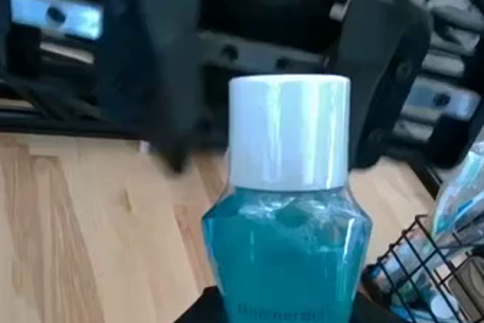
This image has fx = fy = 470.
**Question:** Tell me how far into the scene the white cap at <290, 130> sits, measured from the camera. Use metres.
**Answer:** About 0.087 m.

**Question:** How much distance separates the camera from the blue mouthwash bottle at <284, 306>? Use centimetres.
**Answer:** About 8.9 cm.

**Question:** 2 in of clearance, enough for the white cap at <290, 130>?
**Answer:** Yes.

